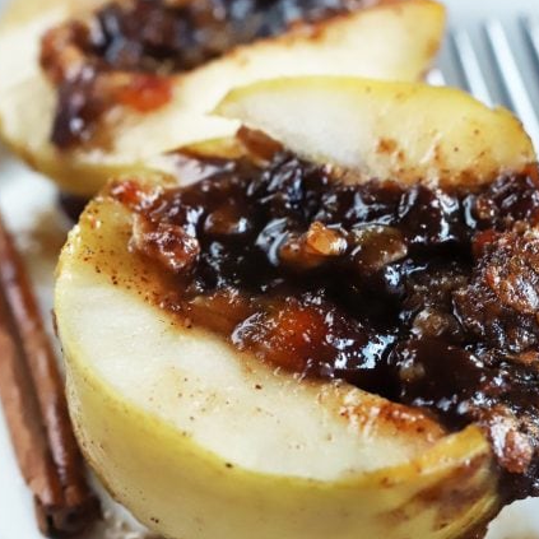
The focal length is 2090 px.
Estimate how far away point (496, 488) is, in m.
0.258
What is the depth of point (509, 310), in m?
0.266
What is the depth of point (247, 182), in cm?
28.4
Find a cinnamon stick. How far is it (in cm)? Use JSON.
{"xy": [15, 349], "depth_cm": 30.8}
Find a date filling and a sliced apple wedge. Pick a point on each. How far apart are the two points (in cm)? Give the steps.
Date filling: at (390, 291), depth ≈ 27.0 cm
Sliced apple wedge: at (254, 403), depth ≈ 25.8 cm
Gap across the image ≈ 2.2 cm
Depth gap = 27.0 - 25.8 = 1.2 cm
Distance = √(gap across the image² + depth gap²) = √(2.2² + 1.2²) = 2.5 cm
